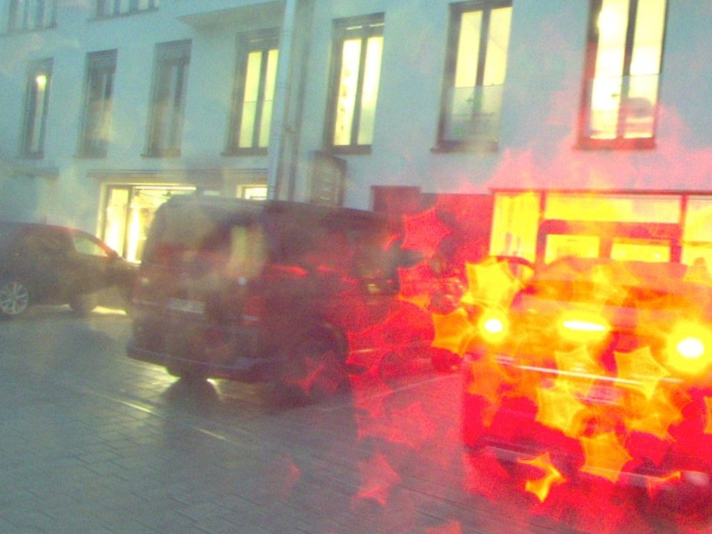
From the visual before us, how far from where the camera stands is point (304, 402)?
738 centimetres

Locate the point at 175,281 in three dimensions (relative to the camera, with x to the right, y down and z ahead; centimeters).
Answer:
(-173, 14, 733)

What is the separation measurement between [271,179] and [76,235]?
21.2 ft

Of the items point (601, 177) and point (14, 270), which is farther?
point (14, 270)

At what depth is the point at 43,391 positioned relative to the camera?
743 centimetres

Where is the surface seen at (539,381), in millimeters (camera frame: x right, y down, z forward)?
(1210, 723, 4821)

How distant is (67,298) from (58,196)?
6.77 metres

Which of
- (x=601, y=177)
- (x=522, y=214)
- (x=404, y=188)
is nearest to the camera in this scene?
(x=601, y=177)

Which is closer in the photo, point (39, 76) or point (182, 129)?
point (182, 129)

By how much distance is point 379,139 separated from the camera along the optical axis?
1341cm

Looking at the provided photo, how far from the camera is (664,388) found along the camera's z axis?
14.9 ft

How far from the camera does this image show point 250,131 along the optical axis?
1545cm

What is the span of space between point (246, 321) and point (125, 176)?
37.2 feet

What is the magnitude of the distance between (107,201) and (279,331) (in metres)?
12.3

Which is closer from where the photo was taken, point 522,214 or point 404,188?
point 522,214

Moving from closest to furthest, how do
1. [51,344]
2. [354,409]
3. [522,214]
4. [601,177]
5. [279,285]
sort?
[279,285] → [354,409] → [51,344] → [601,177] → [522,214]

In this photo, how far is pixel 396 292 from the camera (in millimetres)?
8639

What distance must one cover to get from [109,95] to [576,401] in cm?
1628

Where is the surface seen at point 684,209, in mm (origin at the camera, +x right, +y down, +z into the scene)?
(4719, -803, 10500)

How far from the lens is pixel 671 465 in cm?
450

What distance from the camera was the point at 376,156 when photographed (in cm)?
1343

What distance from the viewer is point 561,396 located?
476cm

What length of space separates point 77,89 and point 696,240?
14.8m
